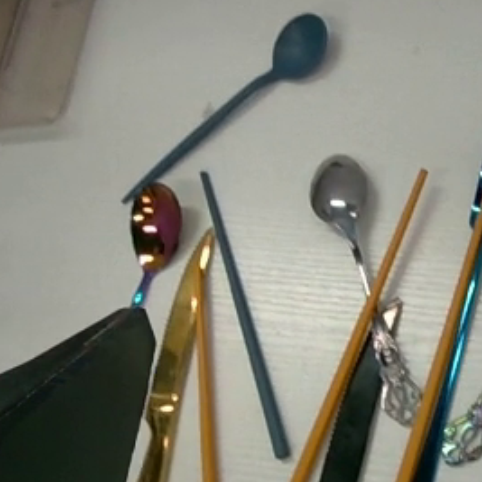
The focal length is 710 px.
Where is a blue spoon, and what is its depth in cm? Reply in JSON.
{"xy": [231, 103], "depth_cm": 46.0}
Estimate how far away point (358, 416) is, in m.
0.36
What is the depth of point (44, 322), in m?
0.46
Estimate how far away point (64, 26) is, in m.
0.56
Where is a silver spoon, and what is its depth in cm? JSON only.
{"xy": [340, 192], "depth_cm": 40.2}
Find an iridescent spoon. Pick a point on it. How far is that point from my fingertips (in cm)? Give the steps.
Where the fingertips would meet: pixel (324, 326), depth ≈ 14.9 cm
Iridescent spoon: pixel (154, 226), depth ≈ 42.5 cm
Ahead = object depth - fingertip depth = 42.5 - 14.9 = 27.6 cm
Right of the fingertips ≈ -10.1 cm
Down from the fingertips ≈ -2.1 cm
Distance = √(ahead² + right² + down²) = √(27.6² + (-10.1)² + (-2.1)²) = 29.5 cm
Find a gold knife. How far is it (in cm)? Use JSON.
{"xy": [166, 446], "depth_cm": 39.1}
